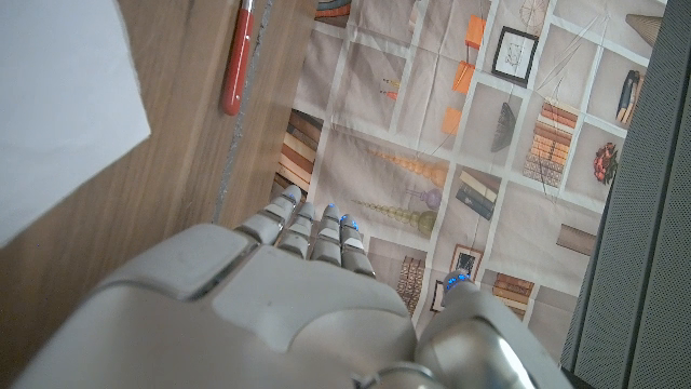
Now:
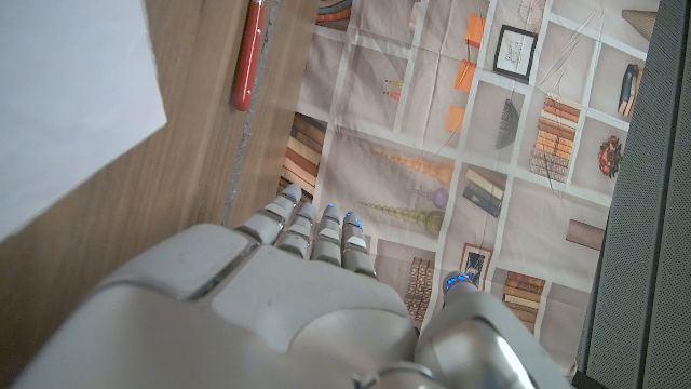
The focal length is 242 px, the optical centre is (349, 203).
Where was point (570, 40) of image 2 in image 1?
[571, 44]
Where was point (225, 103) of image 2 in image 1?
[213, 108]
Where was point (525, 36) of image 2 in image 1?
[525, 38]
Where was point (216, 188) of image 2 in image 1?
[205, 190]
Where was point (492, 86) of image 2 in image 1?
[490, 89]
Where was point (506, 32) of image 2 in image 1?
[507, 34]
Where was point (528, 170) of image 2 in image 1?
[522, 174]
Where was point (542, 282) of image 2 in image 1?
[531, 285]
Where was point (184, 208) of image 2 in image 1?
[170, 210]
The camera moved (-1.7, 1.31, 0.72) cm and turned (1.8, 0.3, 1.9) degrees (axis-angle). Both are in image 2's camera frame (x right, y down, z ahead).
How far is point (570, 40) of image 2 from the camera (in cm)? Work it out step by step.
Same point in image 1: (571, 44)
Lens distortion: small, but non-square pixels can throw off triangulation
Depth by eye ≈ 59.0 cm
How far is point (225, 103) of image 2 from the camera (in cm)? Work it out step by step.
Same point in image 1: (213, 108)
Lens distortion: small, but non-square pixels can throw off triangulation
Depth by eye ≈ 21.4 cm
